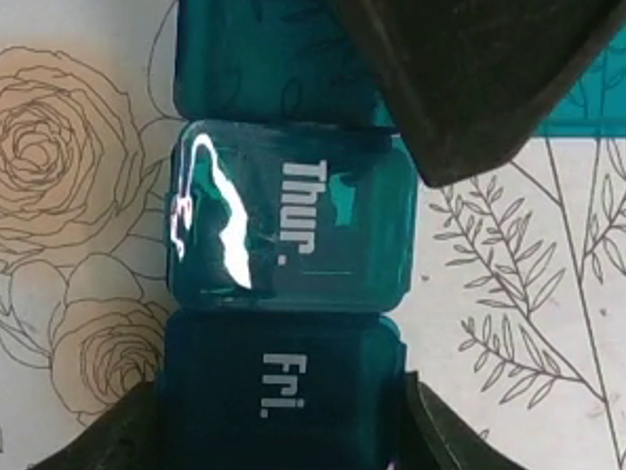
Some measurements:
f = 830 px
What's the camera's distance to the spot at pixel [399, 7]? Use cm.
Approximately 9.0 cm.
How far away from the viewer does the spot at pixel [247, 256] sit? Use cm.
The camera is 12.9 cm from the spot at pixel [247, 256].
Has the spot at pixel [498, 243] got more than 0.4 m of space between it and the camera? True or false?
False.
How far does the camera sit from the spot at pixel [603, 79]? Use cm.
11.9 cm from the camera.
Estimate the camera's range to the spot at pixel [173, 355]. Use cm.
12.9 cm from the camera.
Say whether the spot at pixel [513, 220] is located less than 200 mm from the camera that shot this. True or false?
True.
